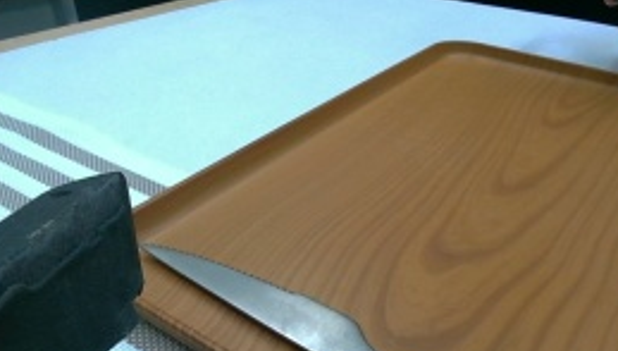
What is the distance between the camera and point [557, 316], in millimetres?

187 mm

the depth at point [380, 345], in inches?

7.0 in

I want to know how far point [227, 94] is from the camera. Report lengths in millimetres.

384 mm

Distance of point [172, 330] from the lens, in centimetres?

17.9 cm

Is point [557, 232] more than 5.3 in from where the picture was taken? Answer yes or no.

Yes

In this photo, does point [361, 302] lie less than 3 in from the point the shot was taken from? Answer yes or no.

No

